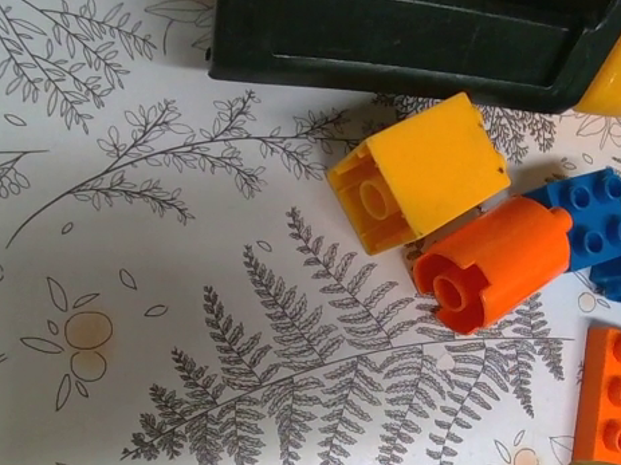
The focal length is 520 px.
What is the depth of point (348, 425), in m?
0.169
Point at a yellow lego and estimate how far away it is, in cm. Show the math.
Location: (432, 166)
Endpoints: (346, 213), (488, 138)
Apparent size = sqrt((488 - 346)^2 + (213 - 138)^2) = 161 px
Physical size ≈ 4.8 cm
Depth = focal length * physical size / apparent size = 520 * 4.8 / 161 = 15.5 cm
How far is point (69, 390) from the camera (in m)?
0.145
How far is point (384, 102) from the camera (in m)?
0.183
